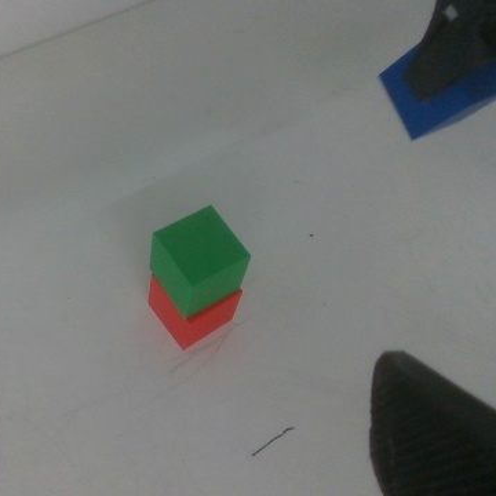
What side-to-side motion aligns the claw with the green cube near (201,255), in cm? right: 2.0 centimetres
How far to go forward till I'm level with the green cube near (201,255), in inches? around 11.3 inches
